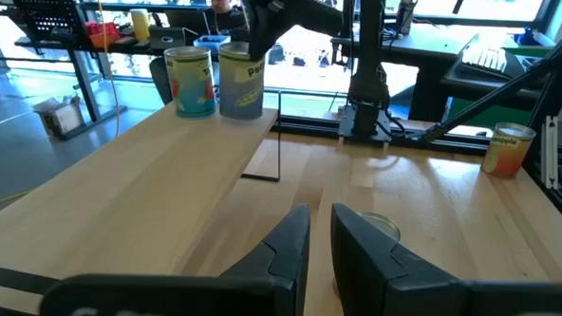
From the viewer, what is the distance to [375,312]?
2.45 inches

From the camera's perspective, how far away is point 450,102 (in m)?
1.056

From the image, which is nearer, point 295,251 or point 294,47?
point 295,251

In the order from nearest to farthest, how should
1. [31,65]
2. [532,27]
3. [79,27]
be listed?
[79,27] → [532,27] → [31,65]

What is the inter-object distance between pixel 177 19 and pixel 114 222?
243.1 centimetres

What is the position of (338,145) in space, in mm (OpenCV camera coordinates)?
(139, -29, 740)

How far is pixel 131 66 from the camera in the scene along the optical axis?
363.3 cm

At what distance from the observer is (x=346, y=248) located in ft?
0.266

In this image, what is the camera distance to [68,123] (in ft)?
8.930

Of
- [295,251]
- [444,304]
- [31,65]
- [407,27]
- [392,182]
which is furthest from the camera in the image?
[31,65]

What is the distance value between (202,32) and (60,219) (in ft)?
7.677

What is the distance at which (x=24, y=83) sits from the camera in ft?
12.525

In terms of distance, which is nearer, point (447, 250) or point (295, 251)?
point (295, 251)

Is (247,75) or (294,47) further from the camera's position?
(294,47)

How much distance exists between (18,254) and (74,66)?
119.43 inches

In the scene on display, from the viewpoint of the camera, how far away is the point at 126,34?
7.502 feet

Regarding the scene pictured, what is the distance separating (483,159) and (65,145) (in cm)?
289.7

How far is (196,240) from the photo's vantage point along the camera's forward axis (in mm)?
274

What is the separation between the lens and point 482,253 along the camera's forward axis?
445 mm

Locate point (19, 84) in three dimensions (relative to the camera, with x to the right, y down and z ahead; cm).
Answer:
(-315.5, -88.1, 379.1)

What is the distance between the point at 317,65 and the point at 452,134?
275.7 centimetres

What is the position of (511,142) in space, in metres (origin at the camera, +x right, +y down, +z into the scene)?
(0.447, -0.029, 0.578)

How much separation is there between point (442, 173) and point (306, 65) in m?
2.918
